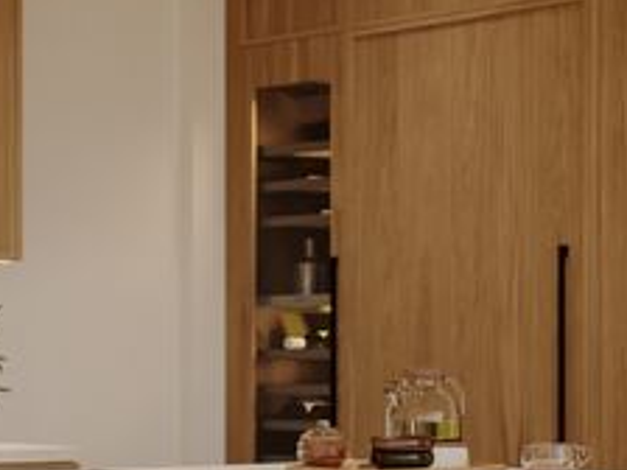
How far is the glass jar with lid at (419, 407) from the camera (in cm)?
491.0
